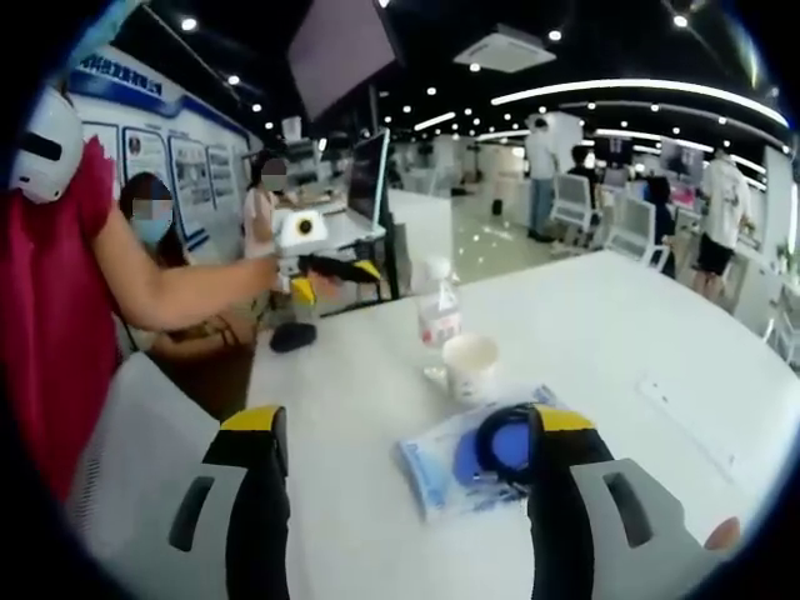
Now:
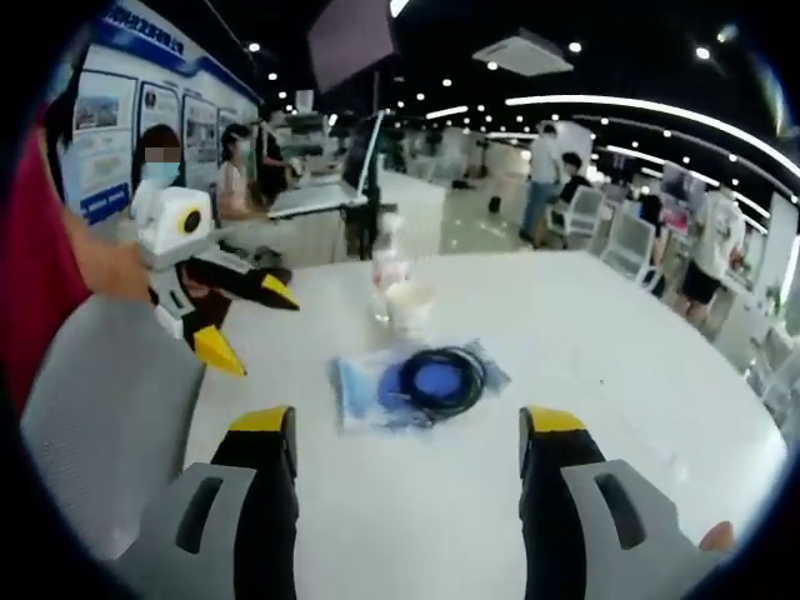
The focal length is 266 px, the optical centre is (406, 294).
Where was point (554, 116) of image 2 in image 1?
[541, 109]
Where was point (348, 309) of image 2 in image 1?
[391, 368]
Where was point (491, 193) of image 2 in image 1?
[492, 196]
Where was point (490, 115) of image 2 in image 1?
[478, 118]
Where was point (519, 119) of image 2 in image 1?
[507, 117]
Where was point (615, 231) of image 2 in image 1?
[619, 217]
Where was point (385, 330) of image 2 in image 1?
[444, 392]
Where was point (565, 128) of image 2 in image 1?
[555, 119]
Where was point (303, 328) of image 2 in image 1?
[345, 400]
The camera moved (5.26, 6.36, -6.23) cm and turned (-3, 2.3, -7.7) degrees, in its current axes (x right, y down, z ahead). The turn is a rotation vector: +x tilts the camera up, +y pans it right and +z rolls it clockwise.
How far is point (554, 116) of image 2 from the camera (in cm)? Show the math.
Match in image 1: (541, 109)
Lens distortion: too large to triangulate
Depth ≈ 355.0 cm
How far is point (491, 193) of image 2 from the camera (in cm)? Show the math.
Match in image 1: (492, 196)
Lens distortion: too large to triangulate
Depth ≈ 472.6 cm
